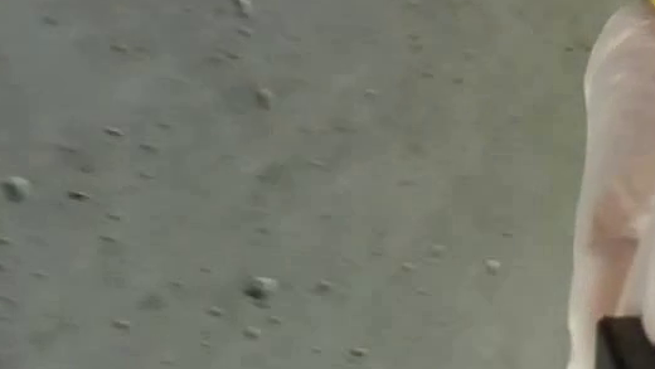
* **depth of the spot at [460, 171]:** 52.8 centimetres
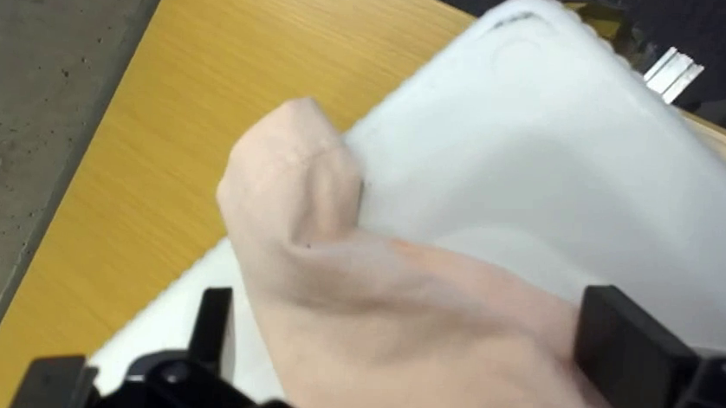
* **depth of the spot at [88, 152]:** 42.9 centimetres
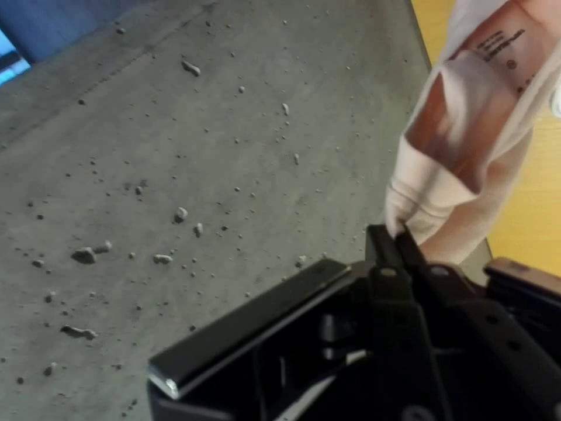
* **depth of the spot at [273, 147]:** 36.5 centimetres
